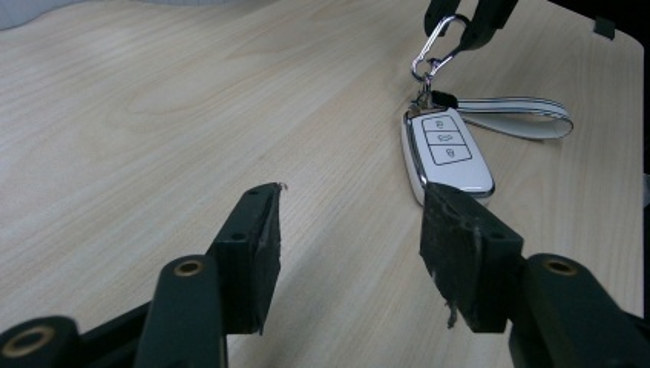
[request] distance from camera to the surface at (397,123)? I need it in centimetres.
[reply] 20.4cm
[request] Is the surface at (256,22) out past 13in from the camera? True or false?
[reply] False
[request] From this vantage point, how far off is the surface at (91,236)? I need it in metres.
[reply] 0.129m
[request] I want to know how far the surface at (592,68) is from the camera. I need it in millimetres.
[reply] 295mm
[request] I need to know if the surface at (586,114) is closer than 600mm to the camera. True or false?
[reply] True
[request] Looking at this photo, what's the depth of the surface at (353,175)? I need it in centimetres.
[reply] 17.3cm
